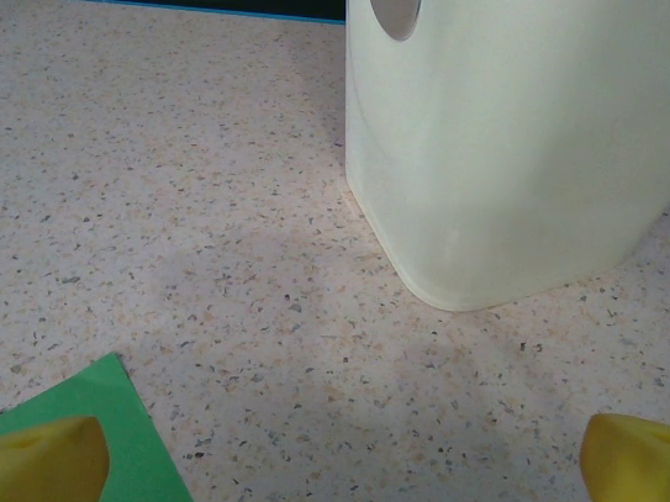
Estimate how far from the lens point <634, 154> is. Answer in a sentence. It's 15.3 centimeters away.
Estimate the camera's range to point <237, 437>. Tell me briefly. Approximately 16.8 centimeters.
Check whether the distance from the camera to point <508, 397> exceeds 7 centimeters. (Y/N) Y
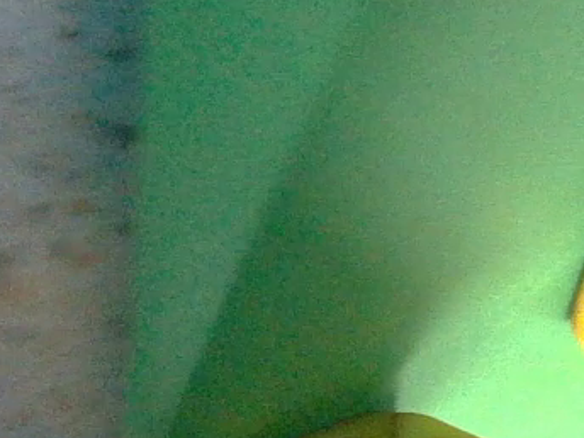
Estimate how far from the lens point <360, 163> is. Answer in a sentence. It's 6.8 centimeters away.
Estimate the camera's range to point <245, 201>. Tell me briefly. Approximately 6.3 centimeters.
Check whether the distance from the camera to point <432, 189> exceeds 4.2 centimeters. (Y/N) Y
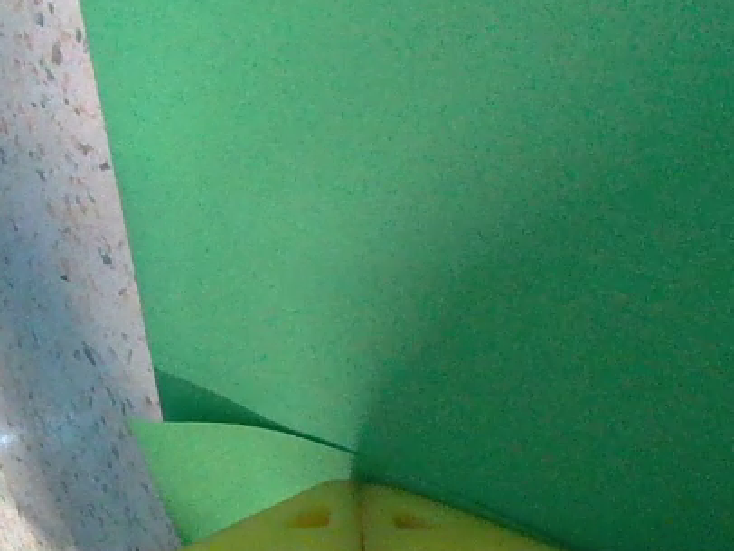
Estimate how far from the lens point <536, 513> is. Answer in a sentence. It's 7.5 centimeters away.
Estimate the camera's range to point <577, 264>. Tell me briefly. Approximately 6.3 centimeters.
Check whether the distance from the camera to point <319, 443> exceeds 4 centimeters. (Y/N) Y
